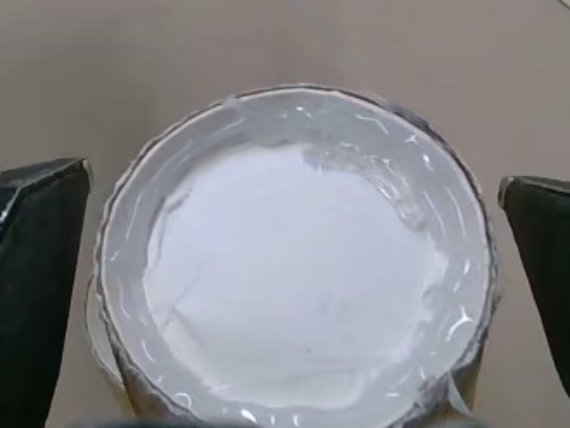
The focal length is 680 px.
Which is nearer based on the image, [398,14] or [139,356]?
[139,356]

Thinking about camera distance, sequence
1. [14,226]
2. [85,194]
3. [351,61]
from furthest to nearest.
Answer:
[351,61] → [85,194] → [14,226]

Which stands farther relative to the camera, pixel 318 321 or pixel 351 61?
pixel 351 61

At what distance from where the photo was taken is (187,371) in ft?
0.265

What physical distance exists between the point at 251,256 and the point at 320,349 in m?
0.015

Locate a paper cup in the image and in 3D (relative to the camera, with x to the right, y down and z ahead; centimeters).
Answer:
(296,258), at (0.1, 0.5, 8.8)

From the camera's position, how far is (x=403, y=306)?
0.271 ft

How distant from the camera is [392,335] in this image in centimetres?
8.1

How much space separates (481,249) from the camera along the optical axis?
0.269 ft

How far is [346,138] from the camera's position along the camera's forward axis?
9.7 centimetres

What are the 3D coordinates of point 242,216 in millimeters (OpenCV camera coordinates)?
(-6, 0, 92)

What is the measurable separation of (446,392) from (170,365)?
31 millimetres

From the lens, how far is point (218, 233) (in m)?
0.090

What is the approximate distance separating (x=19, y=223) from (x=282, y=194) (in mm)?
35

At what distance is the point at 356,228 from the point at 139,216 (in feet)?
0.093

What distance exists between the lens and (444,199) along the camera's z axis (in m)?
0.087

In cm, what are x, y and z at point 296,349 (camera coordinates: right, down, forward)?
(0.1, 1.6, 8.1)

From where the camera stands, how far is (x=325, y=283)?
3.37 inches
